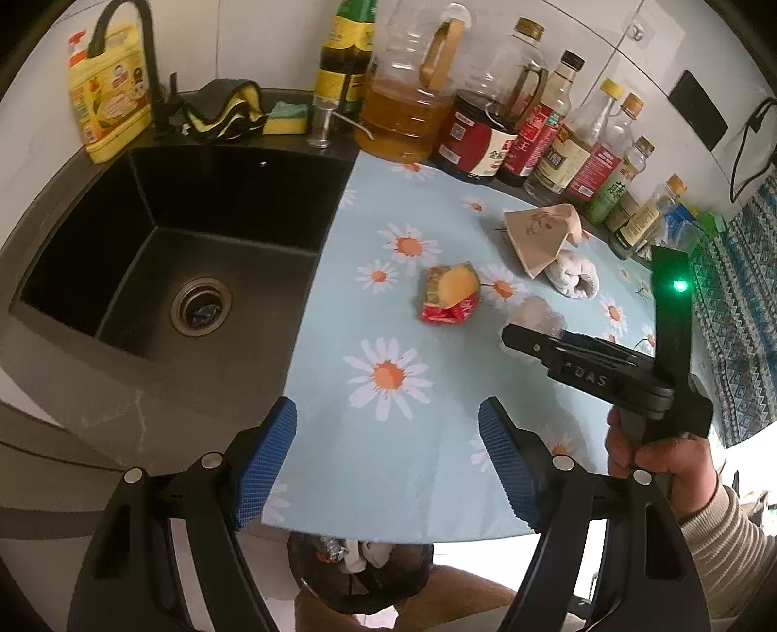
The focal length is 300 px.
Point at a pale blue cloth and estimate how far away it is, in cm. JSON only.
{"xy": [339, 437], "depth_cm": 19.4}
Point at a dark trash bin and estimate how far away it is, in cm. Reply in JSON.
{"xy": [359, 558], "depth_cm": 44.9}
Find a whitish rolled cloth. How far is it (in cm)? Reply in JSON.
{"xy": [573, 274], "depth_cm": 28.1}
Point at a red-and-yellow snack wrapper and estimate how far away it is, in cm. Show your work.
Pixel: (448, 291)
Edges: (424, 291), (479, 296)
Size in the image = sqrt((479 - 424)^2 + (296 - 291)^2) = 55 px
True size ≈ 5.0 cm
Depth = focal length * true size / size in the image = 300 * 5.0 / 55 = 27.3 cm
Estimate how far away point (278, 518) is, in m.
0.16
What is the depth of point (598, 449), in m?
0.23
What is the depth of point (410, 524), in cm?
17.6
